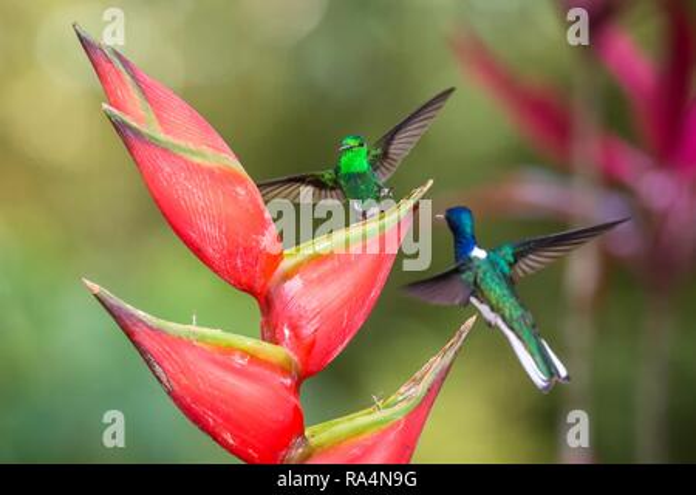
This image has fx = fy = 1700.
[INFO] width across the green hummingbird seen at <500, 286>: 73 millimeters
